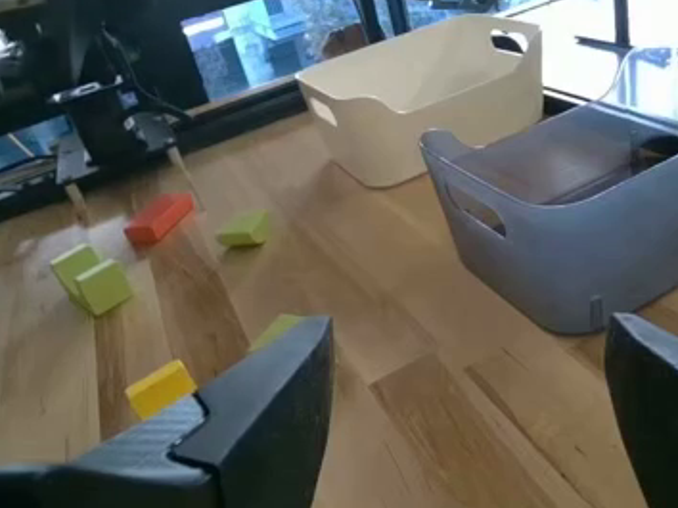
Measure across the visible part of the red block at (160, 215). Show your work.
Physical size ≈ 6.3 cm
Opposite edges: (131, 243), (185, 193)
Size in the image = √((185 - 131)² + (243 - 193)²) = 74 px
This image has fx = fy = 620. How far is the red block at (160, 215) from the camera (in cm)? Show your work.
Distance = focal length · physical size / size in the image = 620 · 6.3 / 74 = 52.8 cm
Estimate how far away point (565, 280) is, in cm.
29.9
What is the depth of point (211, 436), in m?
0.06
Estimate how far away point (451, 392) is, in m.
0.30
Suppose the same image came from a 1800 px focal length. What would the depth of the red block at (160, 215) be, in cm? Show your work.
Distance = focal length · physical size / size in the image = 1800 · 6.3 / 74 = 153.2 cm
